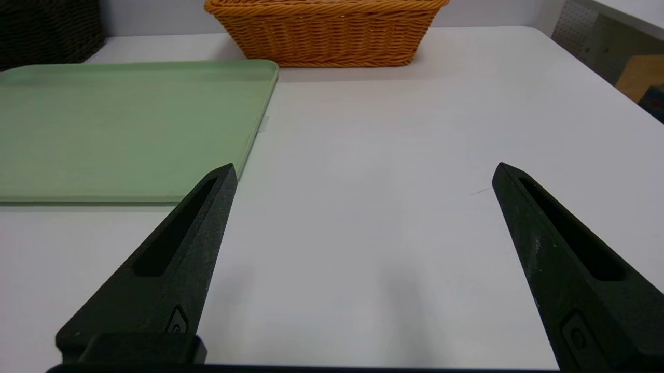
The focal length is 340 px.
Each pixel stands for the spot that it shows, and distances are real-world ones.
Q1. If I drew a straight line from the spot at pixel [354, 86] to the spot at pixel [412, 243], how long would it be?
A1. 238 mm or so.

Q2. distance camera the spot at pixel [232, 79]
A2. I'd estimate 427 mm.

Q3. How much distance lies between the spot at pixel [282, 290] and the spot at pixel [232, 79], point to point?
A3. Best guess: 317 mm.

